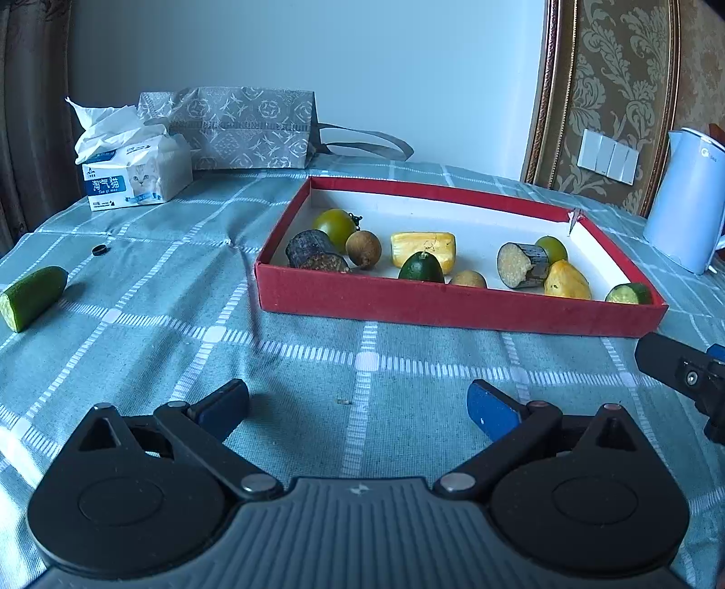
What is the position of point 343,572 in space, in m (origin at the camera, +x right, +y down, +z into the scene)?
(-0.002, 0.040, 0.038)

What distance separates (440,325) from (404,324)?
2.2 centimetres

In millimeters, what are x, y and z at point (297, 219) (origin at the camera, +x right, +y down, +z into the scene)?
(-53, -71, 284)

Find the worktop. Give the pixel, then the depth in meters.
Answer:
[363,363], 0.182 meters

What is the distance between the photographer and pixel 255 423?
0.468 ft

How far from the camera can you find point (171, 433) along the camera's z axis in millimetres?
74

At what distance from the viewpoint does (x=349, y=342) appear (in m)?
0.193

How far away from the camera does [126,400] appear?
0.459 feet

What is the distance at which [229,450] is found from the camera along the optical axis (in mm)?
71

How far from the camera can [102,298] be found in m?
0.205

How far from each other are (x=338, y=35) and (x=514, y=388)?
2.421 feet

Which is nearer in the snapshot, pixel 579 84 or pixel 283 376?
pixel 283 376

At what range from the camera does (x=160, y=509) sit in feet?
0.150

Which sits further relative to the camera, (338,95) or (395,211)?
(338,95)

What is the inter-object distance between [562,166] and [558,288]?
1.828ft

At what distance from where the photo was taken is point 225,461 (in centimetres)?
6.6

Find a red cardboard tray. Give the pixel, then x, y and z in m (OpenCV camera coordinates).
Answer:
(453, 307), at (0.055, 0.003, 0.192)

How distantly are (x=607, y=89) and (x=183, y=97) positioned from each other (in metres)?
0.826

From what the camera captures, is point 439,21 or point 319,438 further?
point 439,21
